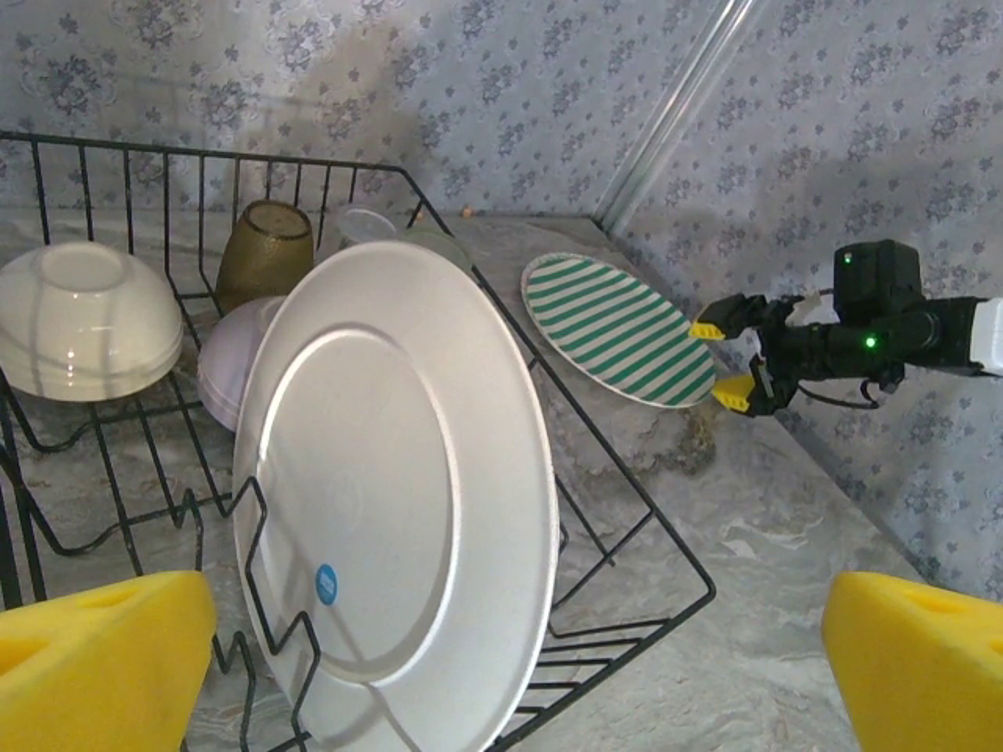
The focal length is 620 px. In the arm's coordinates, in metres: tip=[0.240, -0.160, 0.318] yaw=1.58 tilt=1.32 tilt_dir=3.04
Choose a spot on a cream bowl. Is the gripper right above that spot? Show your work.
Cream bowl: at (88, 317)
Going straight down, the gripper lands: below the image
Offset right in the image: about -0.187 m
Offset up in the image: about 0.248 m
Image right, in the arm's axes = (cos(yaw), sin(yaw)) = (cos(1.58), sin(1.58)) = (-0.009, 1.000)
Image up, in the arm's axes = (-sin(yaw), cos(yaw)) = (-1.000, -0.009)
Move = offset right * image right + offset up * image up = -0.187 * (-0.009, 1.000) + 0.248 * (-1.000, -0.009) = (-0.246, -0.189) m
Target = tip + move = (0.240, -0.160) + (-0.246, -0.189) = (-0.006, -0.349) m
Length of the move = sqrt((-0.246)^2 + (-0.189)^2) = 0.310 m
Lined up (within 0.02 m)? 0.310 >= 0.02, so no
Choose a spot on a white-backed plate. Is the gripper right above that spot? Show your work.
White-backed plate: at (392, 434)
Going straight down, the gripper lands: below the image
Offset right in the image: about -0.007 m
Offset up in the image: about 0.143 m
Image right, in the arm's axes = (cos(yaw), sin(yaw)) = (cos(1.58), sin(1.58)) = (-0.009, 1.000)
Image up, in the arm's axes = (-sin(yaw), cos(yaw)) = (-1.000, -0.009)
Move = offset right * image right + offset up * image up = -0.007 * (-0.009, 1.000) + 0.143 * (-1.000, -0.009) = (-0.143, -0.008) m
Target = tip + move = (0.240, -0.160) + (-0.143, -0.008) = (0.097, -0.168) m
Length of the move = sqrt((-0.143)^2 + (-0.008)^2) = 0.143 m
Lined up (within 0.02 m)? 0.143 >= 0.02, so no
